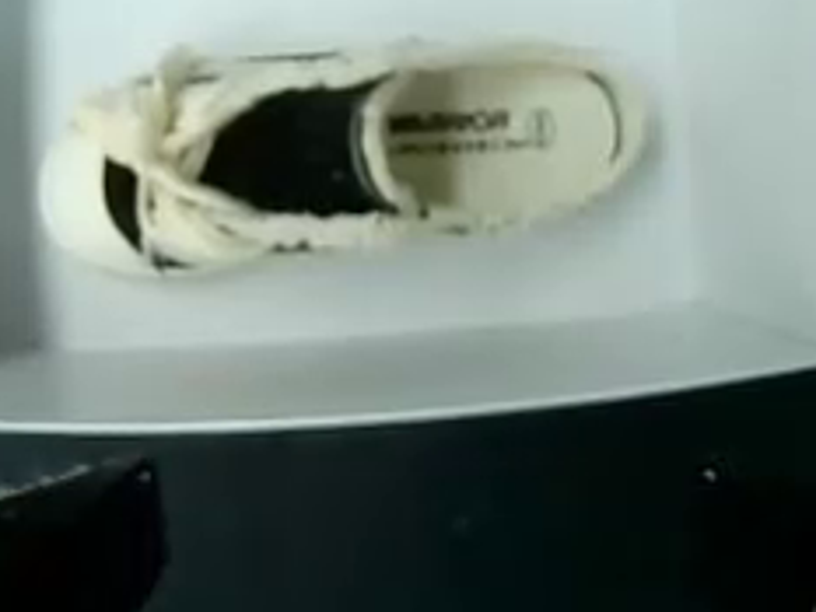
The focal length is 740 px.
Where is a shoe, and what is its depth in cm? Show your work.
Location: (204, 162)
Opposite edges: (334, 53), (347, 249)
Span in pixels = √((347 - 334)² + (249 - 53)²) = 196 px
True span ≈ 6.8 cm
Distance from the camera = focal length · true span / span in pixels = 740 · 6.8 / 196 = 25.7 cm
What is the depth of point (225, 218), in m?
0.253
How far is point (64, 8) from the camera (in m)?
0.339
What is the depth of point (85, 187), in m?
0.285
